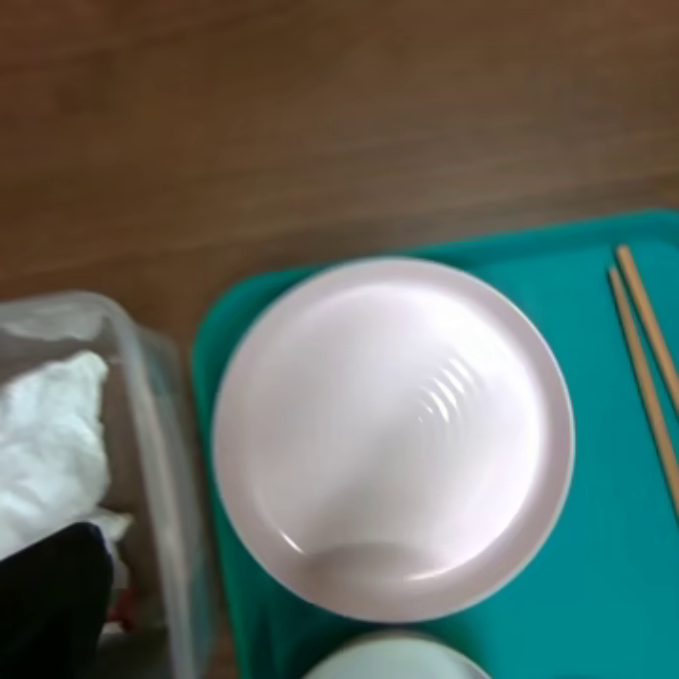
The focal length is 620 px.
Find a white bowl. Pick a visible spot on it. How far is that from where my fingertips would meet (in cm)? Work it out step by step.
Where the fingertips would meet: pixel (399, 558), depth ≈ 9.5 cm
White bowl: pixel (397, 432), depth ≈ 33.7 cm
Forward = object depth - fingertip depth = 33.7 - 9.5 = 24.2 cm
Right of the fingertips ≈ -0.4 cm
Down from the fingertips ≈ 1.6 cm
Straight-line distance = √(forward² + right² + down²) = √(24.2² + (-0.4)² + 1.6²) = 24.3 cm
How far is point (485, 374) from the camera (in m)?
0.334
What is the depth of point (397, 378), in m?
0.337
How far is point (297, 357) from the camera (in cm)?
32.9
